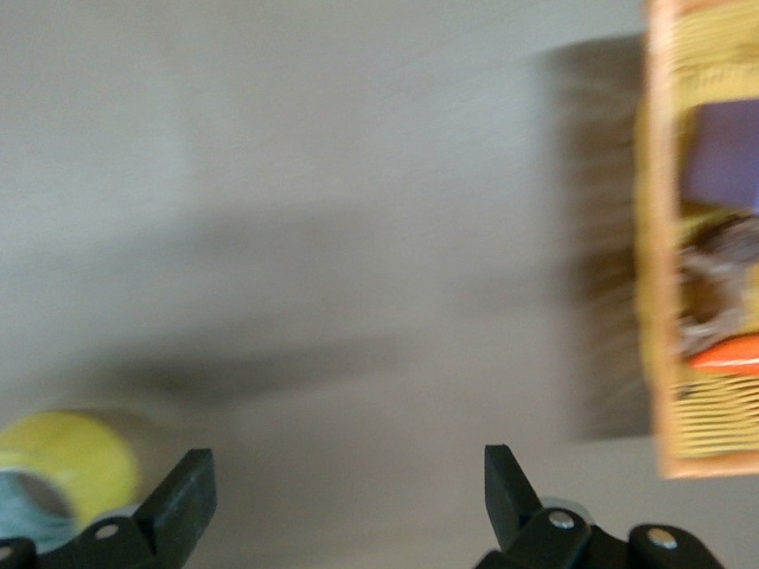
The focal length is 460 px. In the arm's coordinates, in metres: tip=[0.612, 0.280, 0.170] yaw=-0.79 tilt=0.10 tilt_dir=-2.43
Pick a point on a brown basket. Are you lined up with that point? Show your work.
Brown basket: pixel (702, 42)
Going straight down, the gripper lands at: (365, 319)
Error right in the image ≈ 0.190 m
Error up in the image ≈ 0.168 m
Image right, in the arm's axes = (cos(yaw), sin(yaw)) = (cos(-0.79), sin(-0.79)) = (0.704, -0.710)
Image up, in the arm's axes = (-sin(yaw), cos(yaw)) = (0.710, 0.704)
Move = error right × image right + error up × image up = 0.190 × (0.704, -0.710) + 0.168 × (0.710, 0.704) = (0.253, -0.017) m
New position = tip + move = (0.612, 0.280) + (0.253, -0.017) = (0.865, 0.263) m
Length of the move = √(0.253² + (-0.017)²) = 0.254 m
Lined up (within 0.02 m)? 0.254 ≥ 0.02, so no
